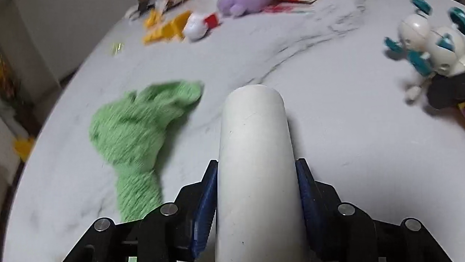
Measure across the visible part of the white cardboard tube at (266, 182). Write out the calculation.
Actual size ≈ 3.5 cm
Edges: (217, 182), (298, 182)
Size in the image = 298 − 217 = 81 px
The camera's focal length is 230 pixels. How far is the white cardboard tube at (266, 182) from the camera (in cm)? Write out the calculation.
Distance from the camera = focal length × actual size / size in the image = 230 × 3.5 / 81 = 9.9 cm
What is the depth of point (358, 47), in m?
0.210
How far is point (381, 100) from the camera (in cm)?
15.4
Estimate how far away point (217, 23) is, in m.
0.327
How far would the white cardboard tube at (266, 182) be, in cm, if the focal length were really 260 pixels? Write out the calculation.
Distance from the camera = focal length × actual size / size in the image = 260 × 3.5 / 81 = 11.2 cm
